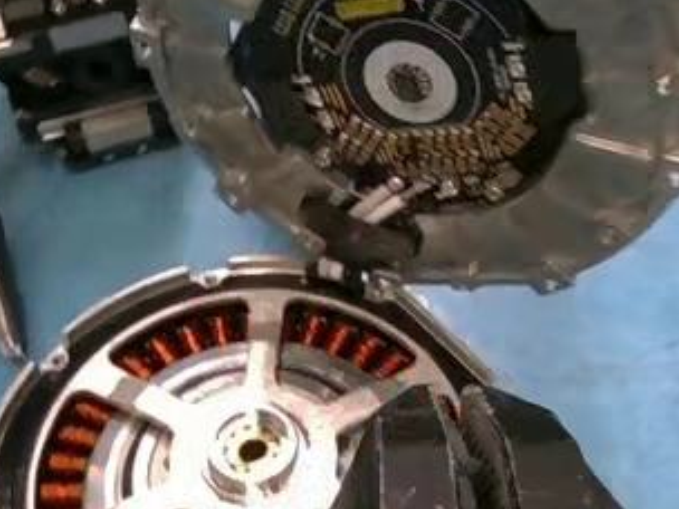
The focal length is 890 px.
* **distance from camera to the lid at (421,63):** 14.2 centimetres.
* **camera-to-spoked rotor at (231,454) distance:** 15.0 centimetres.
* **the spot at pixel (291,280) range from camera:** 17.2 centimetres.
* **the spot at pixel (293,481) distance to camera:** 14.8 centimetres.
